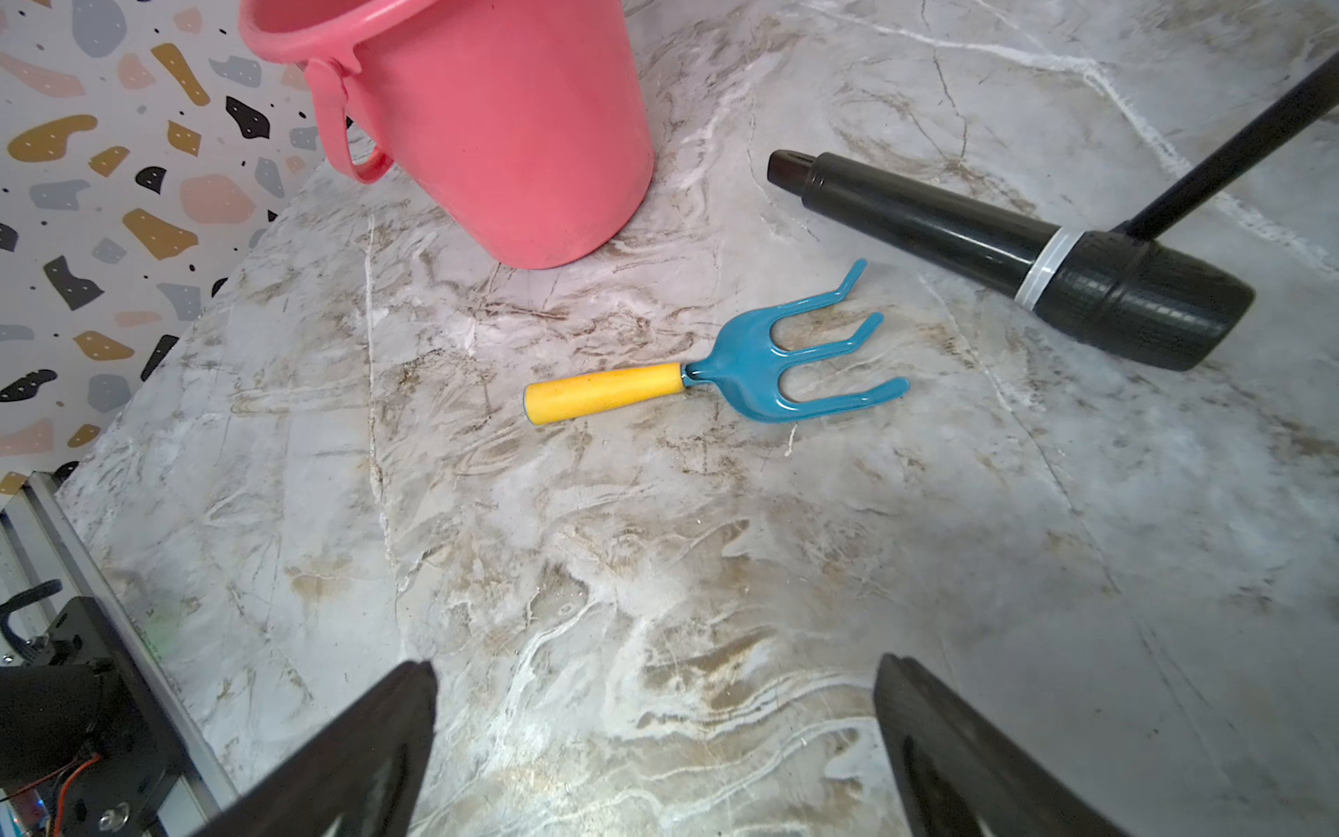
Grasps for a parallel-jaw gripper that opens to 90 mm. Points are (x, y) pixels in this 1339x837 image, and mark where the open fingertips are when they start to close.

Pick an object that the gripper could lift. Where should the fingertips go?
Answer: [[694, 351], [701, 409]]

